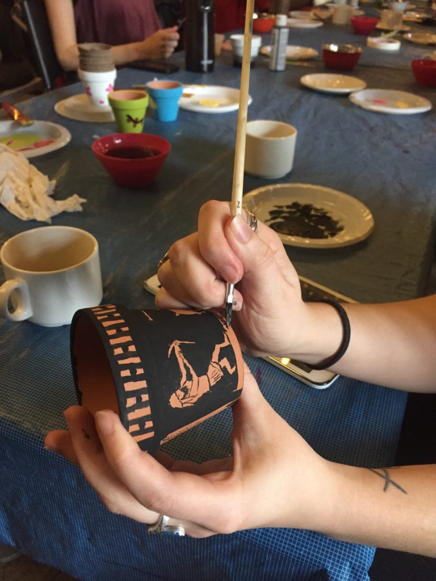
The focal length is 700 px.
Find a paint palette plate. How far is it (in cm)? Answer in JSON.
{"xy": [311, 215], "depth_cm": 76.7}
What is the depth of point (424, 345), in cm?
60.5
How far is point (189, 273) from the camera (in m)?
0.526
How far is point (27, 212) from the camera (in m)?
0.747
